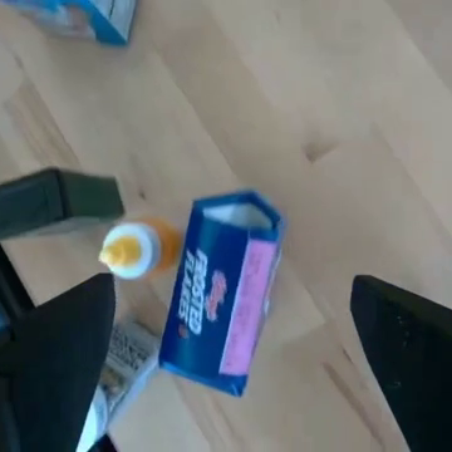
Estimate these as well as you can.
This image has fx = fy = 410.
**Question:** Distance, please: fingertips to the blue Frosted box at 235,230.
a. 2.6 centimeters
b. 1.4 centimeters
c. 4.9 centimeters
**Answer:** c

